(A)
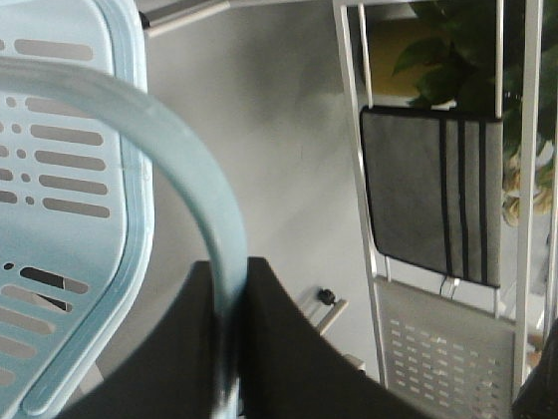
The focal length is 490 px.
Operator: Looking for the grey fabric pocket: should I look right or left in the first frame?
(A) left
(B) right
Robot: (B) right
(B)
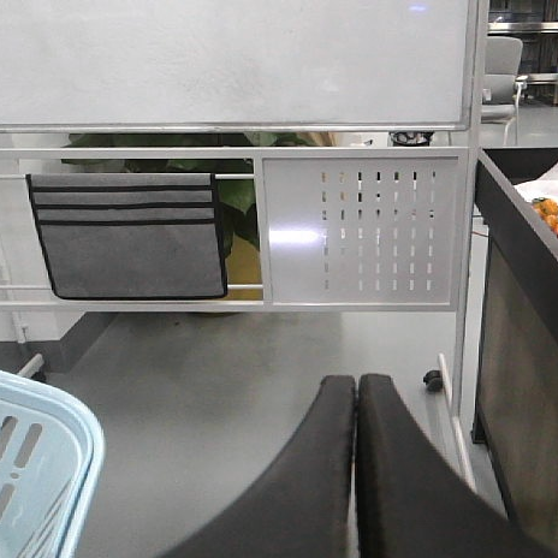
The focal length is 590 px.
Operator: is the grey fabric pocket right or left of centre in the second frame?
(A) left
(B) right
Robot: (A) left
